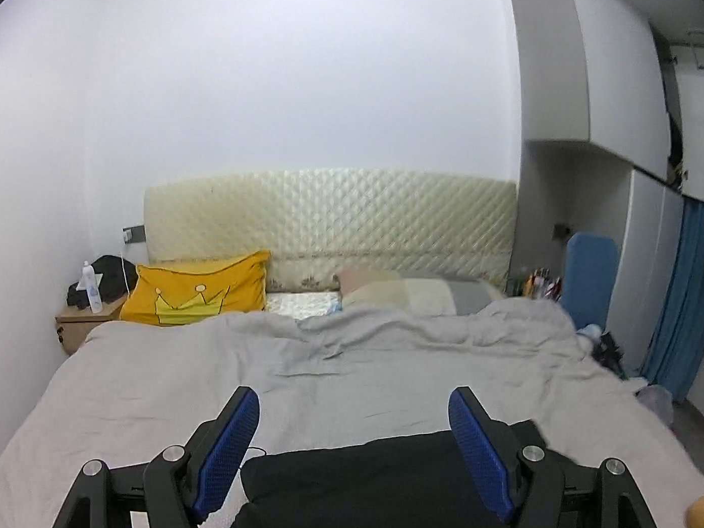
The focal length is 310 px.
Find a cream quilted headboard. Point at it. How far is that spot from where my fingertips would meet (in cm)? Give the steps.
Where the fingertips would meet: at (353, 388), depth ~ 13.1 cm
Cream quilted headboard: at (330, 221), depth ~ 127.9 cm
Ahead = object depth - fingertip depth = 127.9 - 13.1 = 114.8 cm
Right of the fingertips ~ -10.2 cm
Down from the fingertips ~ -39.7 cm
Total distance = sqrt(ahead**2 + right**2 + down**2) = sqrt(114.8**2 + (-10.2)**2 + (-39.7)**2) = 121.9 cm
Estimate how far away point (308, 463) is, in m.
0.404
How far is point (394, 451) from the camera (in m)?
0.404
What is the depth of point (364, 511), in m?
0.312
